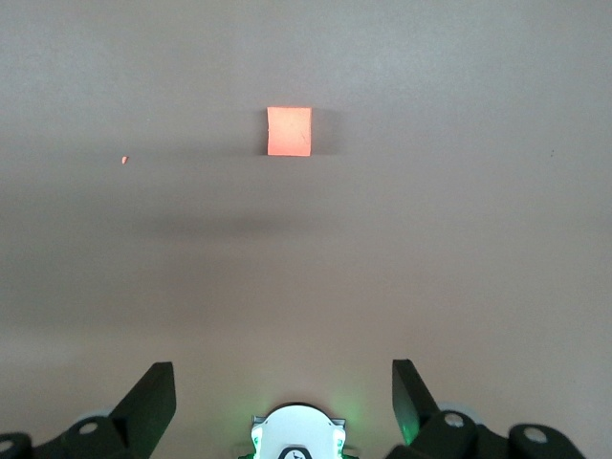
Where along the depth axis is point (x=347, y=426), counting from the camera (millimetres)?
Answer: ~743 millimetres.
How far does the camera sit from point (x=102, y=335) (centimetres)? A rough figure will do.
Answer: ~68 centimetres.
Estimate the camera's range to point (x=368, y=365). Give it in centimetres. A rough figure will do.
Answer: ~69 centimetres.
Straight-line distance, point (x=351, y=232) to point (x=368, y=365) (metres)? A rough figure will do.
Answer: ~0.27 metres.
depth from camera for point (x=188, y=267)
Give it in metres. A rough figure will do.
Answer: ~0.63 metres.
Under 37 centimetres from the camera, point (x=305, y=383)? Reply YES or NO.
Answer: NO.
